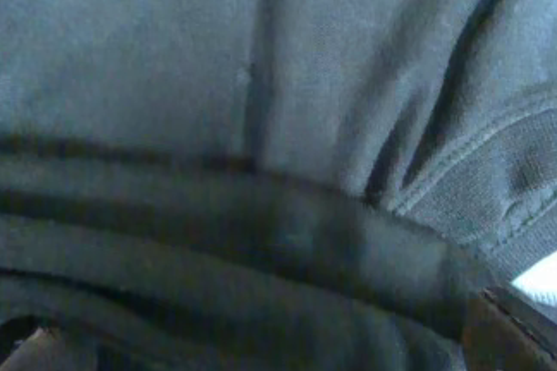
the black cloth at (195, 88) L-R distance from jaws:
left 0.02 m
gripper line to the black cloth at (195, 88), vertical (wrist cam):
up 0.02 m
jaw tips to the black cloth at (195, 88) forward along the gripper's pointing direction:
0.05 m
